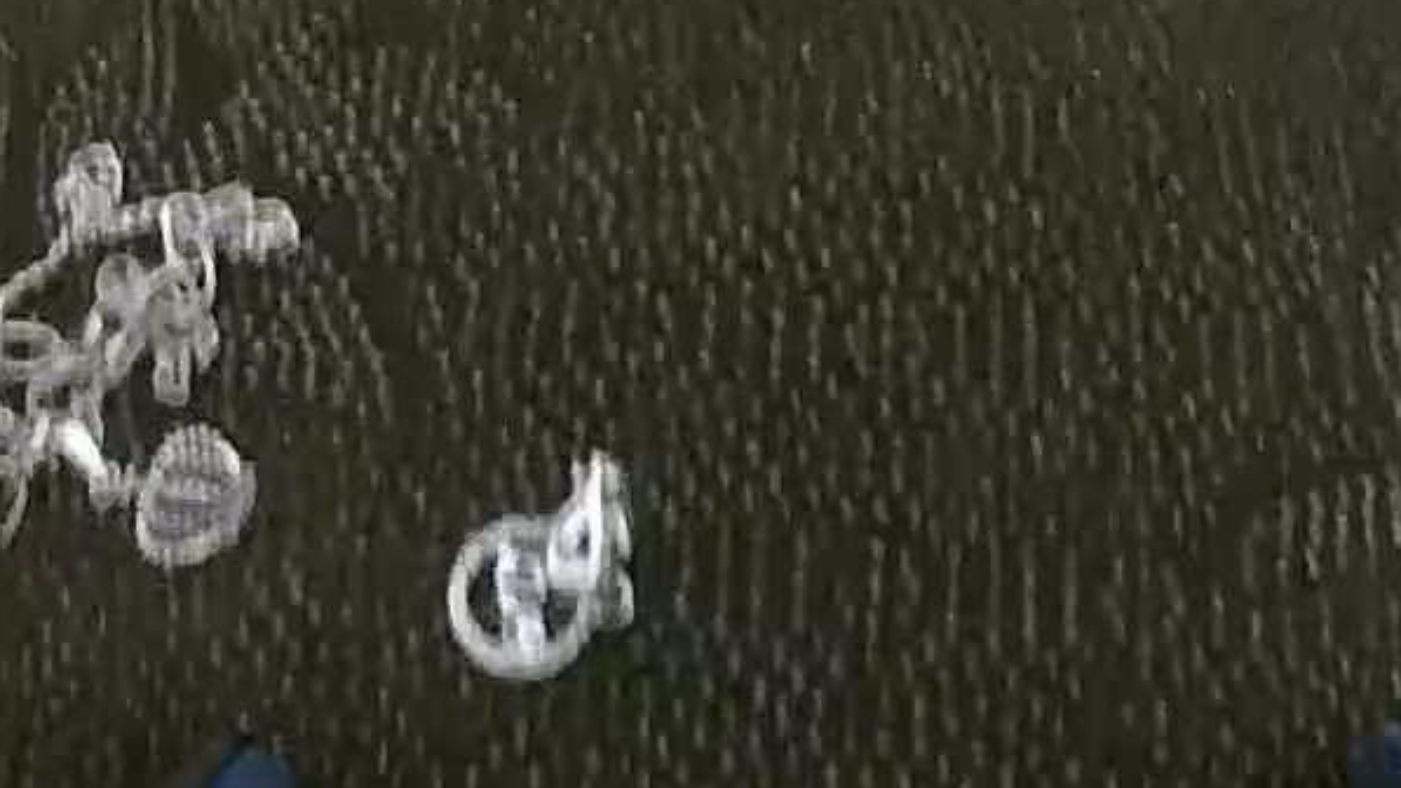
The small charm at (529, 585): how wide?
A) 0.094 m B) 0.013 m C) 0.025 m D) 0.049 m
B) 0.013 m

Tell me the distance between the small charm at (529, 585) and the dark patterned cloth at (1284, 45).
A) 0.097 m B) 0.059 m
A) 0.097 m

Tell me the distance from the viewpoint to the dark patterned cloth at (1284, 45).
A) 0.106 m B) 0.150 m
B) 0.150 m

